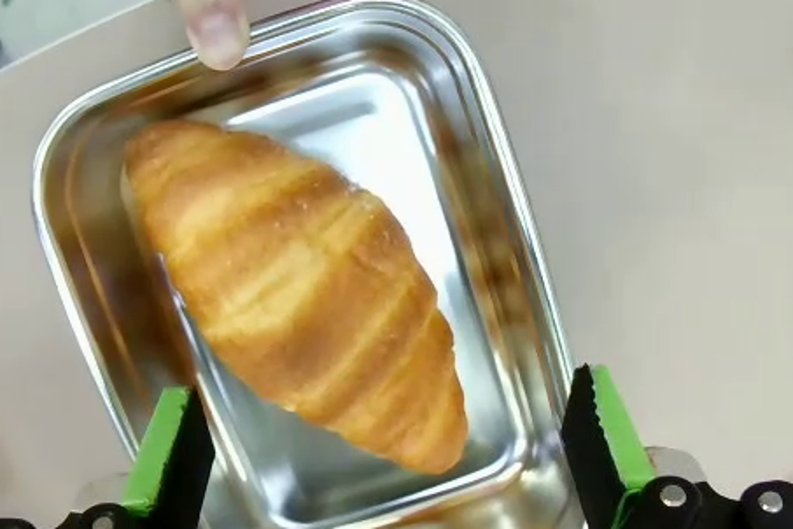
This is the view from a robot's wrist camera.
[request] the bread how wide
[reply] about 6.7 cm
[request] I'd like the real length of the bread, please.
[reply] about 13.6 cm
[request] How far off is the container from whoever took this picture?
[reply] about 18.4 cm
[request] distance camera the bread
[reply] about 17.5 cm
